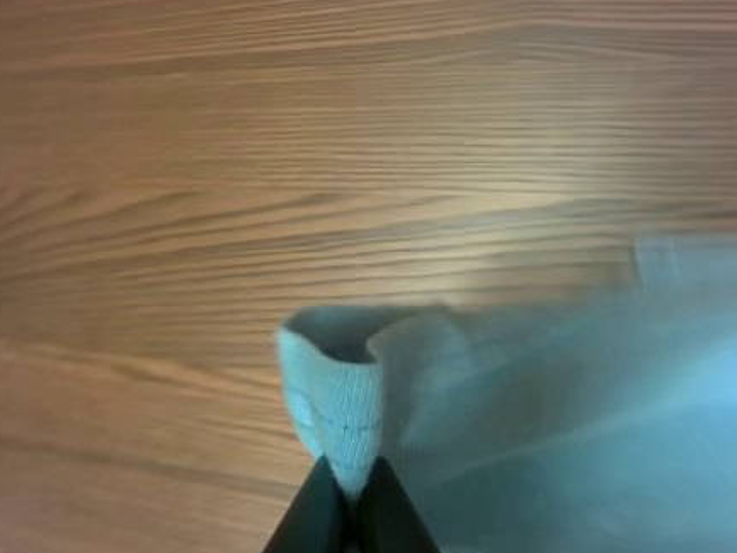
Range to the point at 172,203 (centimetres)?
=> Estimated at 38.2 cm.
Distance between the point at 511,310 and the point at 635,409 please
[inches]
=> The distance is about 3.4 in.
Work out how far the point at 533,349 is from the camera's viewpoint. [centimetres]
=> Around 32.5 cm.
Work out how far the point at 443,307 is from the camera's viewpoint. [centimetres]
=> Depth: 33.8 cm.
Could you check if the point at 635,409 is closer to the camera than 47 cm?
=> yes
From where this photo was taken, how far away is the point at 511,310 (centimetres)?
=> It's 32.8 cm away.
